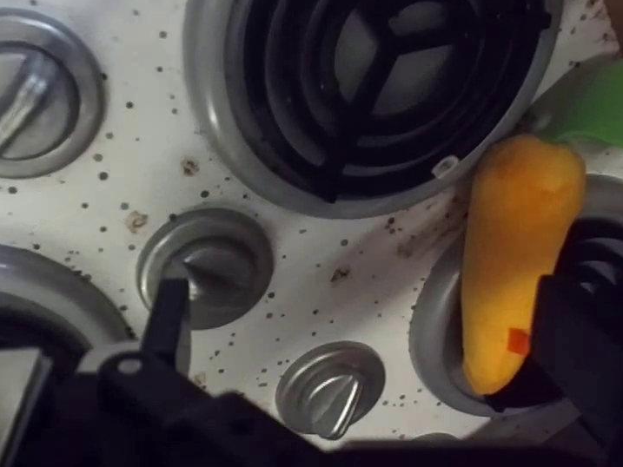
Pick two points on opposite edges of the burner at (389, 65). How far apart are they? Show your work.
Actual span ~ 12.4 cm
Opposite edges: (192, 65), (545, 65)
Span in the image = 545 - 192 = 353 px
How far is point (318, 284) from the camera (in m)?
0.267
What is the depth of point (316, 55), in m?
0.204
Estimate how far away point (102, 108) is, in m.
0.205
